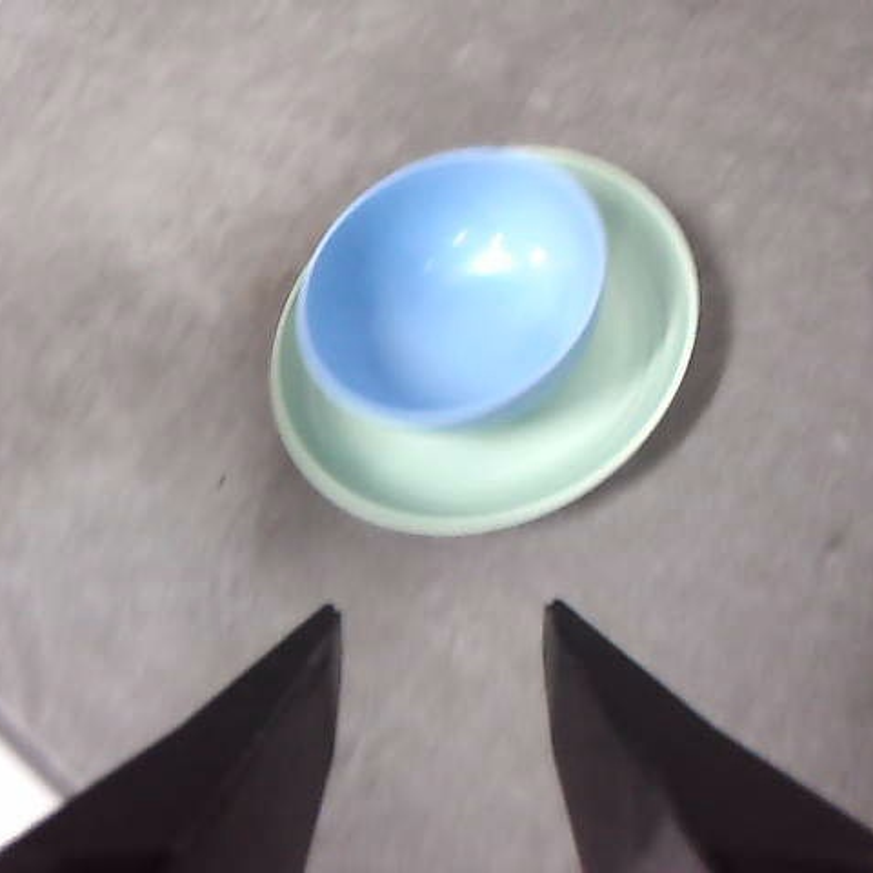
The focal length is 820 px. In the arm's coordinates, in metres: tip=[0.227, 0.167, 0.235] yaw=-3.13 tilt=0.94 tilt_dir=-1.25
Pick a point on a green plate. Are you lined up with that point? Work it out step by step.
Green plate: pixel (482, 477)
Spot straight below the gripper: (656, 784)
Gap right in the picture ≈ -0.058 m
Gap up in the picture ≈ 0.124 m
Picture right, in the arm's axes = (cos(yaw), sin(yaw)) = (cos(-3.13), sin(-3.13)) = (-1.000, -0.012)
Picture up, in the arm's axes = (-sin(yaw), cos(yaw)) = (0.012, -1.000)
Move = gap right × picture right + gap up × picture up = -0.058 × (-1.000, -0.012) + 0.124 × (0.012, -1.000) = (0.059, -0.123) m
New position = tip + move = (0.227, 0.167) + (0.059, -0.123) = (0.286, 0.044) m
Distance to move = √(0.059² + (-0.123)²) = 0.136 m
Lined up (within 0.02 m)? 0.136 ≥ 0.02, so no
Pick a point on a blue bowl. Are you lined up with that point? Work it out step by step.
Blue bowl: pixel (453, 290)
Spot straight below the gripper: (656, 784)
Gap right in the picture ≈ -0.064 m
Gap up in the picture ≈ 0.218 m
Picture right, in the arm's axes = (cos(yaw), sin(yaw)) = (cos(-3.13), sin(-3.13)) = (-1.000, -0.012)
Picture up, in the arm's axes = (-sin(yaw), cos(yaw)) = (0.012, -1.000)
Move = gap right × picture right + gap up × picture up = -0.064 × (-1.000, -0.012) + 0.218 × (0.012, -1.000) = (0.067, -0.217) m
New position = tip + move = (0.227, 0.167) + (0.067, -0.217) = (0.294, -0.050) m
Distance to move = √(0.067² + (-0.217)²) = 0.227 m
Lined up (within 0.02 m)? 0.227 ≥ 0.02, so no
